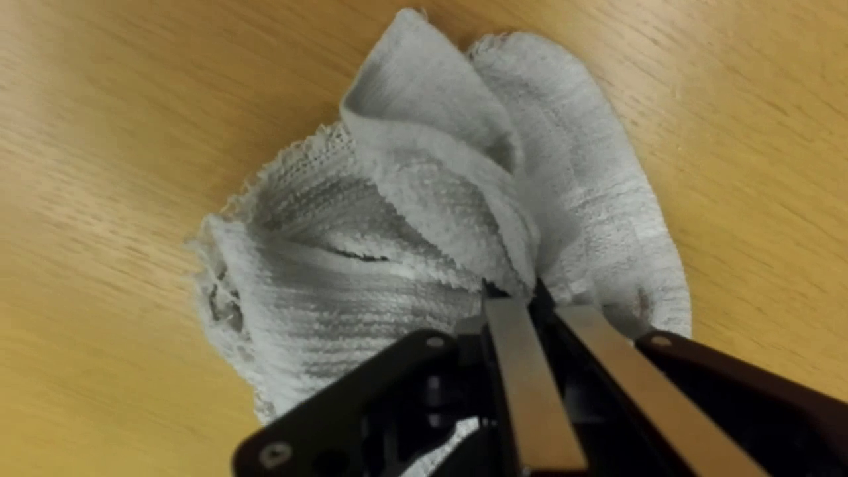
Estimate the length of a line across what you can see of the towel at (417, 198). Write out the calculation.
True size ≈ 17.1 cm
Opposite edges: (194, 245), (634, 154)
Apparent size = √((634 - 194)² + (245 - 154)²) = 449 px
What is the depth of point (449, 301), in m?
0.17
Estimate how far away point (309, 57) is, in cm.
17.1
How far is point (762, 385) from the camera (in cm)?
10.4
